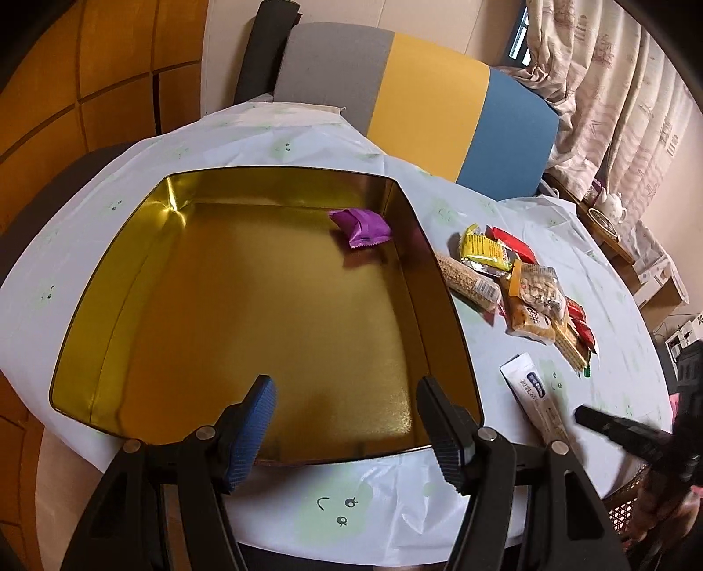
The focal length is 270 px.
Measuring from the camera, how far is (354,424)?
0.16 meters

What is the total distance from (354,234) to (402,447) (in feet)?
0.61

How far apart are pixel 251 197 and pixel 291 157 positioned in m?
0.14

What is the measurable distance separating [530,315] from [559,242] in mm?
383

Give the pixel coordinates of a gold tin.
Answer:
[110,302]

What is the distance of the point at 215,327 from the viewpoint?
187 millimetres

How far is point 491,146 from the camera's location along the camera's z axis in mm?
764

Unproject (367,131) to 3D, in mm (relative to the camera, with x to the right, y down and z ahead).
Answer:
(76, -619, 809)

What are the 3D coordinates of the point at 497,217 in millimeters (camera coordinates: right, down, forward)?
(267, -157, 403)

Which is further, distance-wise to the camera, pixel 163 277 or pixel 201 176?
pixel 201 176

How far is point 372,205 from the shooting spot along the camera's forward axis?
0.951ft

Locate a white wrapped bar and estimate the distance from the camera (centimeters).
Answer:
(533, 395), 20.1 centimeters

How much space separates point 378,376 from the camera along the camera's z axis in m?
0.19

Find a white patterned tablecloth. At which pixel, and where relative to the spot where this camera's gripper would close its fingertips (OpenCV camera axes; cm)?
(374, 504), offset (1.8, 8.8, 0.3)

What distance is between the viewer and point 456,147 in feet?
2.61

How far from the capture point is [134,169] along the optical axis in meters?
0.31

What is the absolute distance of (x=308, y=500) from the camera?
12.9cm

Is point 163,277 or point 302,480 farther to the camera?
point 163,277

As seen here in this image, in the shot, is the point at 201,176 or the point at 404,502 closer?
the point at 404,502

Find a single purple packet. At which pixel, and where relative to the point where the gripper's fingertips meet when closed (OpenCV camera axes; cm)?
(360, 227), offset (1.5, -10.8, 11.3)

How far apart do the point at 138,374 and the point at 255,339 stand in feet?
0.32
